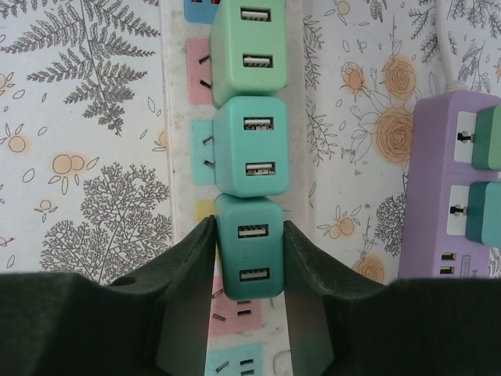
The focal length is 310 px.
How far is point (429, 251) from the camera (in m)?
0.209
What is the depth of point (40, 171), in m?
0.170
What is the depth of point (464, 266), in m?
0.210
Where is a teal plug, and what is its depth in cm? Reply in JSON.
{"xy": [249, 222], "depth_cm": 12.4}
